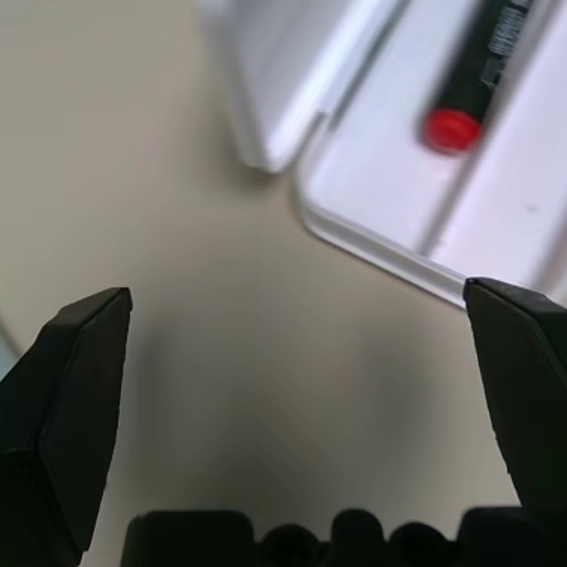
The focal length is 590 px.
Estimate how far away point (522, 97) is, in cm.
19.2
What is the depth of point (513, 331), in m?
0.105
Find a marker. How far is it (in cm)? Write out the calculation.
Position in the image: (460, 108)
Opposite edges: (473, 22), (514, 42)
Size in pixels = sqrt((514 - 473)^2 + (42 - 22)^2) = 46 px
Actual size ≈ 1.5 cm
Distance from the camera = focal length * actual size / size in pixels = 590 * 1.5 / 46 = 19.2 cm
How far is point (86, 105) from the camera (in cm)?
21.1
